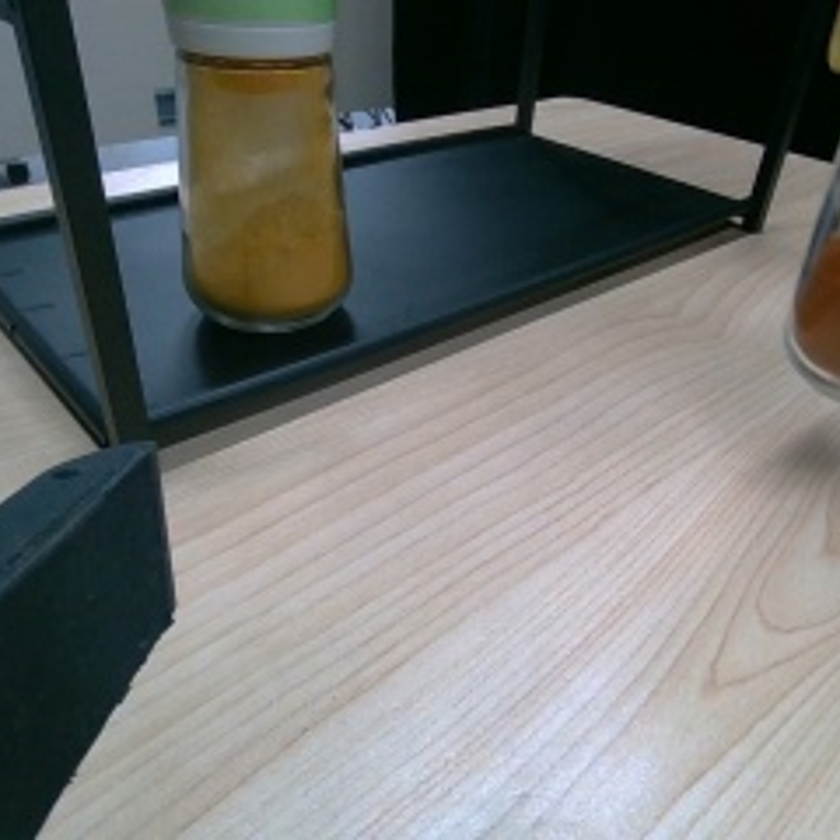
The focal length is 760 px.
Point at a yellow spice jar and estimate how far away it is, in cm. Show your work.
Position in the image: (253, 180)
Endpoints: (178, 169), (336, 159)
Size in the image = sqrt((336 - 178)^2 + (169 - 159)^2) = 158 px
Actual size ≈ 5.8 cm
Depth = focal length * actual size / size in the image = 760 * 5.8 / 158 = 27.9 cm
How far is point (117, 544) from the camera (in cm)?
8.2
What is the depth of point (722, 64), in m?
0.916
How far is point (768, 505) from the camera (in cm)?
25.9
